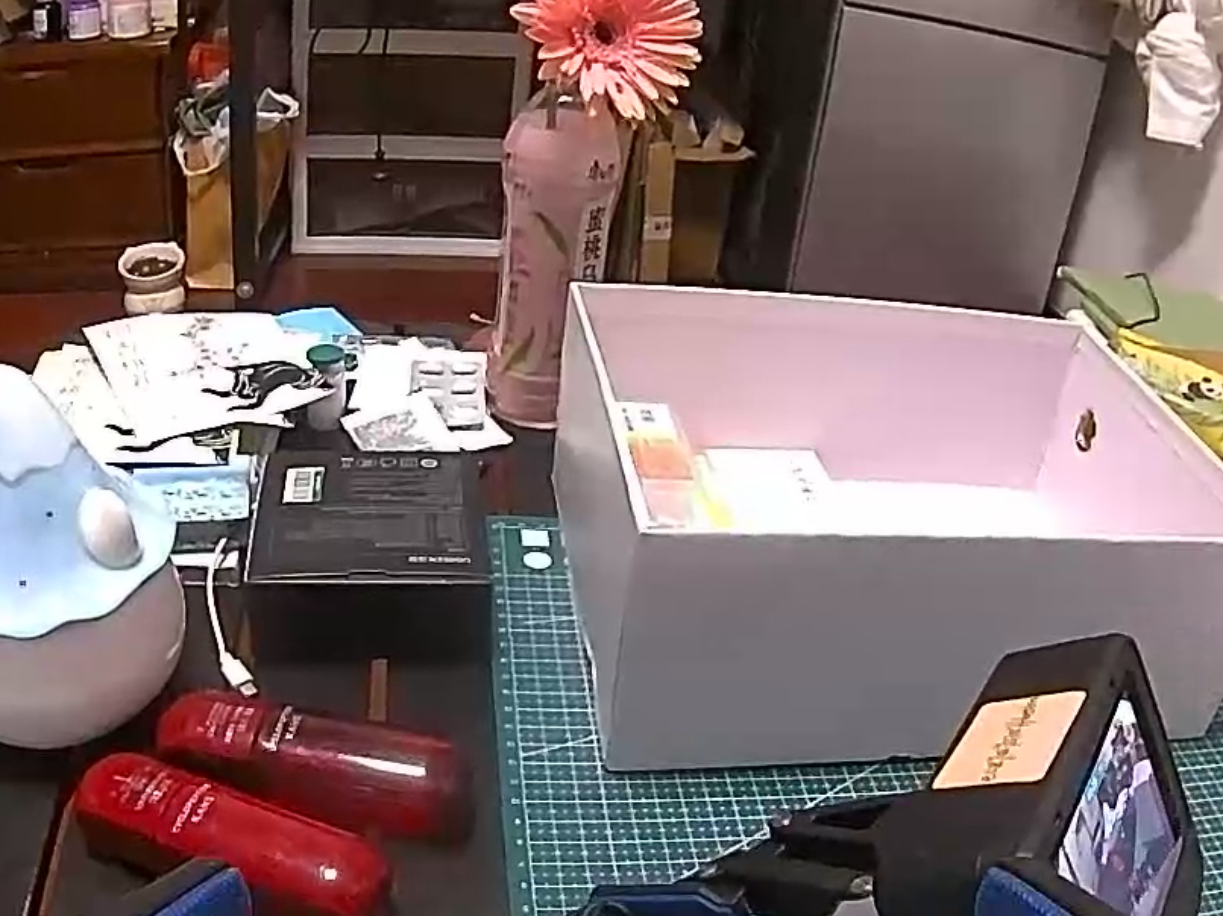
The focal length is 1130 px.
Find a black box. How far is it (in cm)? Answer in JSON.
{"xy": [363, 548], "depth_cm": 45.5}
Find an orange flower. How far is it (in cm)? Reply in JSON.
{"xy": [616, 28], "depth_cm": 51.2}
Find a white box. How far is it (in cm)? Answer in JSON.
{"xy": [835, 643], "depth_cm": 40.4}
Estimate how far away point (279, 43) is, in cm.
180.1
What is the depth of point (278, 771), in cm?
38.1
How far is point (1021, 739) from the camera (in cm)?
20.5
